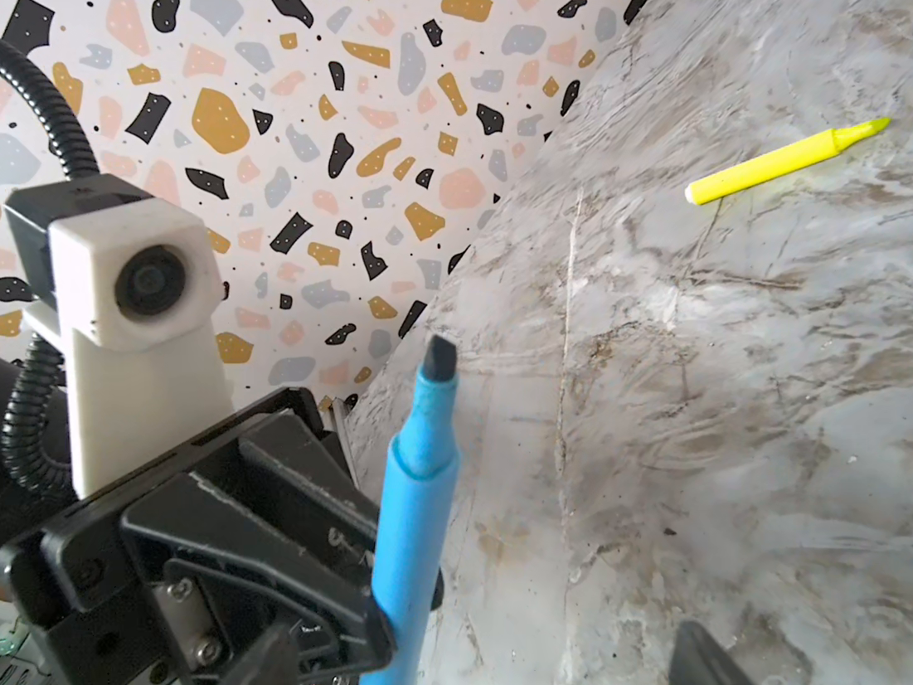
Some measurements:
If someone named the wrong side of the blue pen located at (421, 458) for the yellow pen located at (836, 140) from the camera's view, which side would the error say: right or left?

left

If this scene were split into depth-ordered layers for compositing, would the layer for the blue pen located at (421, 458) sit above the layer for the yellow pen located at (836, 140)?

yes

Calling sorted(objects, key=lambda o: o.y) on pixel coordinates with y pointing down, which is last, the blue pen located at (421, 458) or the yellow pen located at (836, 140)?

the blue pen

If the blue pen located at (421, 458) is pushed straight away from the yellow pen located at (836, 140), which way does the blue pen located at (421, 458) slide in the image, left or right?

left

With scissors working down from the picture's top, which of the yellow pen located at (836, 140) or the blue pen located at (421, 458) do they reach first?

the yellow pen

